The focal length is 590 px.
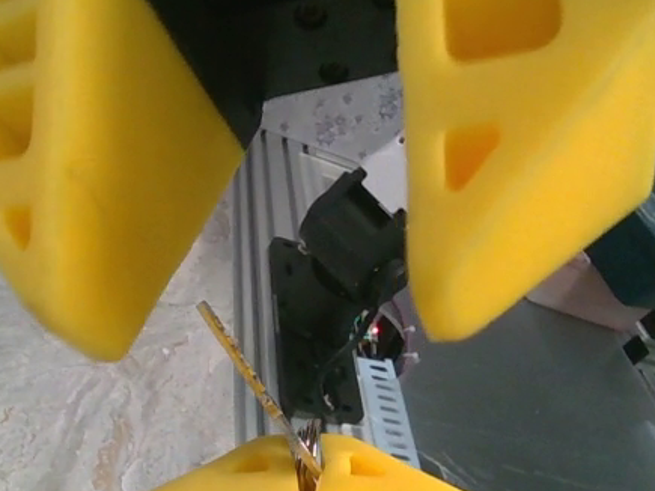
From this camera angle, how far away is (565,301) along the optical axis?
0.743 metres

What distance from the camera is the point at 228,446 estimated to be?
407 millimetres

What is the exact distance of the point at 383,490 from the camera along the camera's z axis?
0.241ft

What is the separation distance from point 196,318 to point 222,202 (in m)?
0.167

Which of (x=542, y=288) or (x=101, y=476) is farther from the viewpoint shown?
(x=542, y=288)

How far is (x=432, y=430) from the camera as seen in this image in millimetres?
518

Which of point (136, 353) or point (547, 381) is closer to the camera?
point (136, 353)

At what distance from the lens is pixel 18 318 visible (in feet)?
1.305

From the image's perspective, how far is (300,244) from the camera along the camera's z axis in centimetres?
60.0

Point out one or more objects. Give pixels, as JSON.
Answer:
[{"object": "key", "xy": [247, 369]}]

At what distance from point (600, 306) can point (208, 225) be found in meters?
0.495

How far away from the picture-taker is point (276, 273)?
0.547 meters

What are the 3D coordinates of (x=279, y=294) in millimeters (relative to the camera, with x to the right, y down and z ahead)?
(-44, 44, 528)

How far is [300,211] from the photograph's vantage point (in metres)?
0.668

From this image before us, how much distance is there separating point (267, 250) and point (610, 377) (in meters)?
0.449

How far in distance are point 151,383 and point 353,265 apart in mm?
173

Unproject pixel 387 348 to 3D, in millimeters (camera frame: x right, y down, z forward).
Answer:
(56, 97, 562)

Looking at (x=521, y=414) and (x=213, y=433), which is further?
(x=521, y=414)
